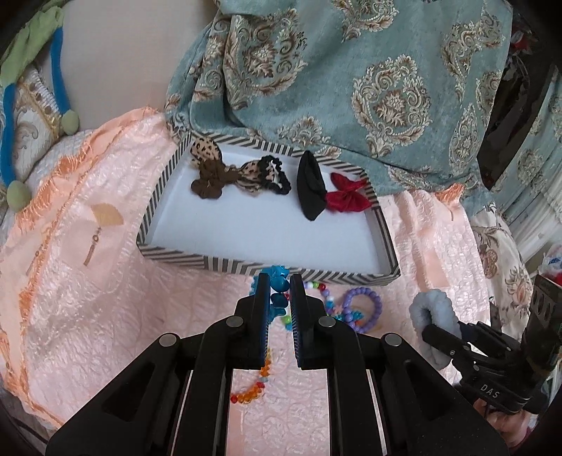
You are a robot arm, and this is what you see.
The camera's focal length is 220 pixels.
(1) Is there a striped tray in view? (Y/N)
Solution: Y
